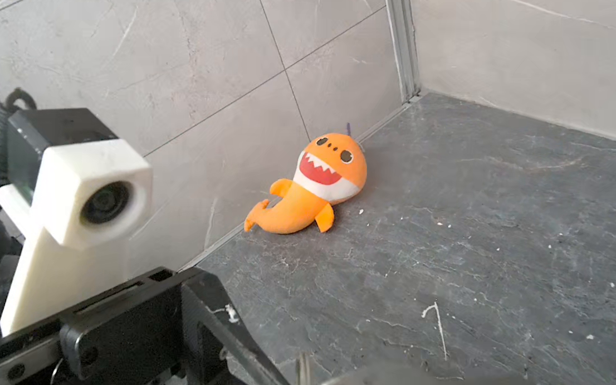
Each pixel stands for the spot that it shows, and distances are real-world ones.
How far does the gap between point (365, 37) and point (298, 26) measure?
6.42 inches

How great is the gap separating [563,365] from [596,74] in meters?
0.413

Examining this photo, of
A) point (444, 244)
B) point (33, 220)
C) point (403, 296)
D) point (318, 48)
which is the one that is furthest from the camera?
point (318, 48)

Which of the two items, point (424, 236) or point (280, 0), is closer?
point (424, 236)

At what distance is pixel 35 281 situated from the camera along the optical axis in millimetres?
147

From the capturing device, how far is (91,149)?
0.136 meters

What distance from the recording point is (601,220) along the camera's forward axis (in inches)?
18.54

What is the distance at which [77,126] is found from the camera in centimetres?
14.3

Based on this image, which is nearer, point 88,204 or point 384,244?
point 88,204

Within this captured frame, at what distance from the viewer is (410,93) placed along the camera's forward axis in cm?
89.2

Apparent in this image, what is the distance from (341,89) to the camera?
810 mm

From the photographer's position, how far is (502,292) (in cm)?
44.7

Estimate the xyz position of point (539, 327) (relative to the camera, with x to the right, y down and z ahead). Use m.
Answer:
(0.250, 0.137, 0.404)

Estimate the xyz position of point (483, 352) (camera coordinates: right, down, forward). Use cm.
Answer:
(19.0, 16.3, 40.6)

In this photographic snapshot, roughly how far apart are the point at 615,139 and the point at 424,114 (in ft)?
1.036

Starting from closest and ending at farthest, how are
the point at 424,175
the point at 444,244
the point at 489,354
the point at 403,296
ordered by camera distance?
the point at 489,354
the point at 403,296
the point at 444,244
the point at 424,175

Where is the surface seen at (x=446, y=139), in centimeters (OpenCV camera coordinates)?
(25.4, -9.0, 69.0)

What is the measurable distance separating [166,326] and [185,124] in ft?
1.715

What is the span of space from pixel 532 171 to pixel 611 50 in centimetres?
18.4

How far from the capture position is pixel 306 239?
623mm

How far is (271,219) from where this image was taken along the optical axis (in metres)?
0.633

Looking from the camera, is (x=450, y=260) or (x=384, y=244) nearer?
(x=450, y=260)

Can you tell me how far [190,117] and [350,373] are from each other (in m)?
0.468
